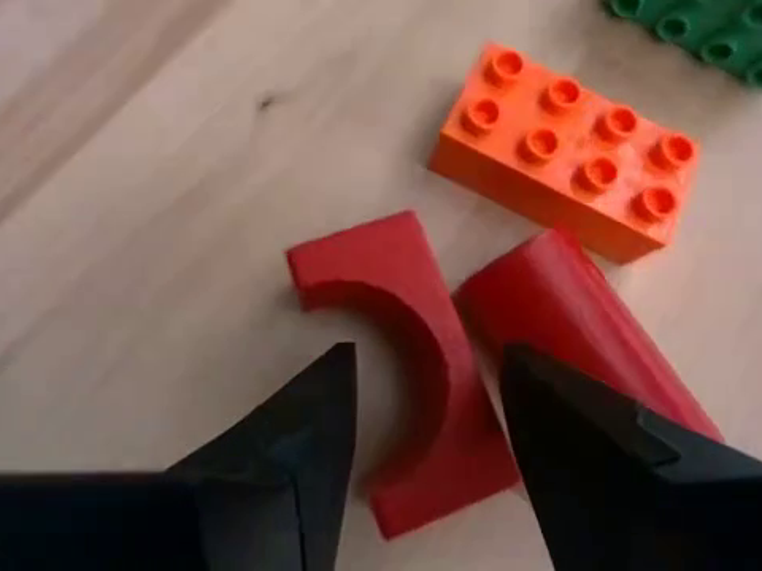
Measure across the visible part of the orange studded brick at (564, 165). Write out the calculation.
Physical size: about 3.5 cm
Edges: (536, 220), (600, 96)
Apparent size = sqrt((600 - 536)^2 + (220 - 96)^2) = 140 px
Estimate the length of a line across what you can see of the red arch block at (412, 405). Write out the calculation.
Physical size: about 6.0 cm
Edges: (347, 228), (452, 511)
Apparent size = sqrt((452 - 347)^2 + (511 - 228)^2) = 302 px
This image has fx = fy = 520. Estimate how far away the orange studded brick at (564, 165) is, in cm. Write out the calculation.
Distance = focal length * physical size / apparent size = 520 * 3.5 / 140 = 13.0 cm
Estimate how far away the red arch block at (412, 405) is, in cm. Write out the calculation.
Distance = focal length * physical size / apparent size = 520 * 6.0 / 302 = 10.3 cm
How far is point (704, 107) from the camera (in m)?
0.160
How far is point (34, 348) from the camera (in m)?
0.120
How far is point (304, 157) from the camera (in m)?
0.139
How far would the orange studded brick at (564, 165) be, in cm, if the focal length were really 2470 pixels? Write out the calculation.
Distance = focal length * physical size / apparent size = 2470 * 3.5 / 140 = 61.8 cm
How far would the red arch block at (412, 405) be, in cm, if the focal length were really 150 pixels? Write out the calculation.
Distance = focal length * physical size / apparent size = 150 * 6.0 / 302 = 3.0 cm
